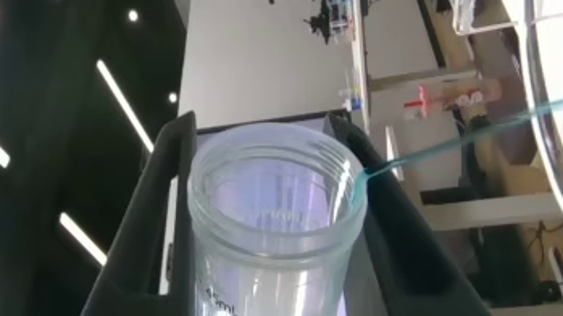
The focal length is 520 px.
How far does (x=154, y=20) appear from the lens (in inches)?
255.00

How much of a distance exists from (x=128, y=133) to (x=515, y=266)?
4311 millimetres

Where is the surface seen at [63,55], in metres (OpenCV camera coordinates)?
(-2.155, -1.015, 4.926)

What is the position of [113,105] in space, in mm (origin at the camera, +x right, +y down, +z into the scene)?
(-1871, -584, 5623)

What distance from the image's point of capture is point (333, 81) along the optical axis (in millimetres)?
4002

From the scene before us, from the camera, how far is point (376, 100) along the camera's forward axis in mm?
4015

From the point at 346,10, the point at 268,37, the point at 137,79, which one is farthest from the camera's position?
the point at 137,79

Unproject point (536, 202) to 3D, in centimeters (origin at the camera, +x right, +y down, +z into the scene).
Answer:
(69.9, 12.3, 153.5)

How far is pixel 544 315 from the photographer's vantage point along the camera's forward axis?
2.307m

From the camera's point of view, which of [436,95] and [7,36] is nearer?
[436,95]

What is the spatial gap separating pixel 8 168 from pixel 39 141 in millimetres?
466

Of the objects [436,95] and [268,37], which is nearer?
[436,95]

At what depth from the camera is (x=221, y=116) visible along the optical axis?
4031 mm

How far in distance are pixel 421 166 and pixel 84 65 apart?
11.581ft

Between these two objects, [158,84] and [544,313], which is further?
[158,84]

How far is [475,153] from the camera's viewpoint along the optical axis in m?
3.168

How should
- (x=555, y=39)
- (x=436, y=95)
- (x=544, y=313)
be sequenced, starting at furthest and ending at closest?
(x=544, y=313) → (x=436, y=95) → (x=555, y=39)

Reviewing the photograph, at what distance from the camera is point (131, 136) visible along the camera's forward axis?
5881mm

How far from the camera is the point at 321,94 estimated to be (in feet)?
12.966

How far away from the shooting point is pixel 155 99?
639.9 cm

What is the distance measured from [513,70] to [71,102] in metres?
4.621

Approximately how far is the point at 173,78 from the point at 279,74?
9.757 feet

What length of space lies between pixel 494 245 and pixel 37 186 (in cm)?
366.6
